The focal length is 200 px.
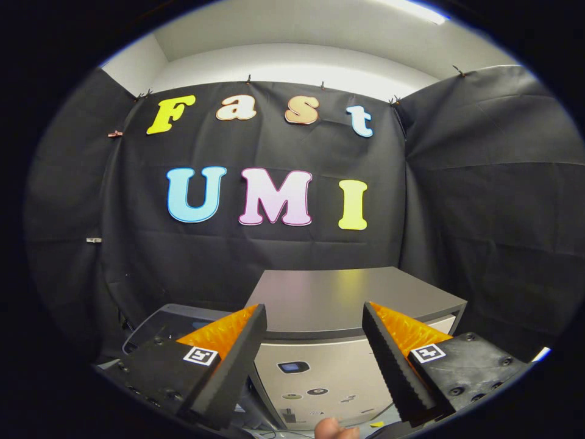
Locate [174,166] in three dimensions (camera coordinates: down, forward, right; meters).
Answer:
(-0.328, 0.900, -0.637)

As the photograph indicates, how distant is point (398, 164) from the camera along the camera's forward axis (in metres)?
1.018

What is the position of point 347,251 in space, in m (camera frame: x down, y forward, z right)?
(0.187, 0.978, 0.279)

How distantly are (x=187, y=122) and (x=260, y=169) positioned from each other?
596 millimetres

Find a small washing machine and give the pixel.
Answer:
(316, 378)

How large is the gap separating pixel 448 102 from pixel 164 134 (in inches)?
62.72

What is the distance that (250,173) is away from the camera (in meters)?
0.962

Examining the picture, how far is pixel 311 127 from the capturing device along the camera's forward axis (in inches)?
40.61

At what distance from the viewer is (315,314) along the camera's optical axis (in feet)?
0.933

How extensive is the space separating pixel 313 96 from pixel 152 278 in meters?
1.545

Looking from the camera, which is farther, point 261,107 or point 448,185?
point 261,107

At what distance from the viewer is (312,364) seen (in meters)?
0.244

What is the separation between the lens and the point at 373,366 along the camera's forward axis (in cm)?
24.2

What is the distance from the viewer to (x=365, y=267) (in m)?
0.969

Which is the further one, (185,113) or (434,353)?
(185,113)

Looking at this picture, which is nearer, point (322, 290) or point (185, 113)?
point (322, 290)

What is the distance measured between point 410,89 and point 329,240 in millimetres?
1500

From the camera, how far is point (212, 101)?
0.962 metres
